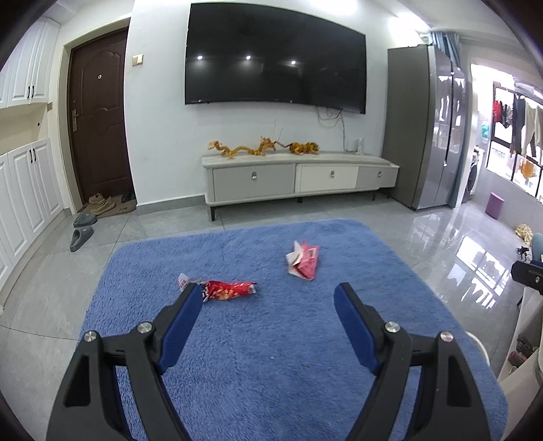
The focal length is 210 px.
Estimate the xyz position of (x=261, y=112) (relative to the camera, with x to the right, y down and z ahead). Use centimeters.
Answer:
(-5.6, -88.8, 142.2)

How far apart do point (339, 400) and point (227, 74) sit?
1630mm

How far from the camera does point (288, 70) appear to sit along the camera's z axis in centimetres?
123.8

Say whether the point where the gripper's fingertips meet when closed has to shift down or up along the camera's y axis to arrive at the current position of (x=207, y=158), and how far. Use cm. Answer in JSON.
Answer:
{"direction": "up", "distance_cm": 52.9}

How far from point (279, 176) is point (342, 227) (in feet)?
3.496

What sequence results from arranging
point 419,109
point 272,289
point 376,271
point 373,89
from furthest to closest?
point 373,89 > point 419,109 > point 376,271 > point 272,289

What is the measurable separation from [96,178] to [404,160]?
10.607 ft

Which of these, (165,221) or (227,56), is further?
(165,221)

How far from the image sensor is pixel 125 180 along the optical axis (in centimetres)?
178.2

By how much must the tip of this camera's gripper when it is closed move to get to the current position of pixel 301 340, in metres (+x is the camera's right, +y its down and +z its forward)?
(0.041, 0.105, 0.102)

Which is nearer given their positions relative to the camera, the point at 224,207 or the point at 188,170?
the point at 188,170

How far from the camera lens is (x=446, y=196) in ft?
5.930

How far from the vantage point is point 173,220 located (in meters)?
1.457

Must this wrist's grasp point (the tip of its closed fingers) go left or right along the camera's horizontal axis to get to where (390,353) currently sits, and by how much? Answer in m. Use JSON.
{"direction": "right", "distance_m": 0.045}

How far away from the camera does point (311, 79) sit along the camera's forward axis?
1321 millimetres

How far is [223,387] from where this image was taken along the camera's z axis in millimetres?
176

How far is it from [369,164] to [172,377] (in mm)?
1933

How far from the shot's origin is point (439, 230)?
142.6cm

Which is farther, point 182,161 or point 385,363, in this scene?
point 182,161

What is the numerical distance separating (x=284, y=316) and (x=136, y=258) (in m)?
0.304

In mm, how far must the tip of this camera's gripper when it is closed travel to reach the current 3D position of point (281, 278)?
203

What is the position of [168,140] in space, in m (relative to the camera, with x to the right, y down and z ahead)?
(-0.738, -0.648, 1.315)

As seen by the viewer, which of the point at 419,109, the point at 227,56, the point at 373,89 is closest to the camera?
the point at 227,56

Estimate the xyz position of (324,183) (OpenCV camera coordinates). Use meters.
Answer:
(0.451, -0.360, 1.604)

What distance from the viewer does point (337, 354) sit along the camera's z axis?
211 mm

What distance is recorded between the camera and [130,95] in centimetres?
102.8

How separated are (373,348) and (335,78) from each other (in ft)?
6.291
